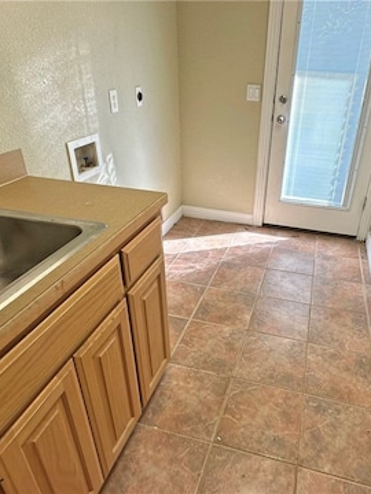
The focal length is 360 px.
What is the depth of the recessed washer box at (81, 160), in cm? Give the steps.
Endpoints: (84, 137), (84, 181)
Actual size ≈ 22.1 cm
Apparent size = 181 - 137 = 44 px
Depth = focal length · actual size / apparent size = 360 · 22.1 / 44 = 180.8 cm
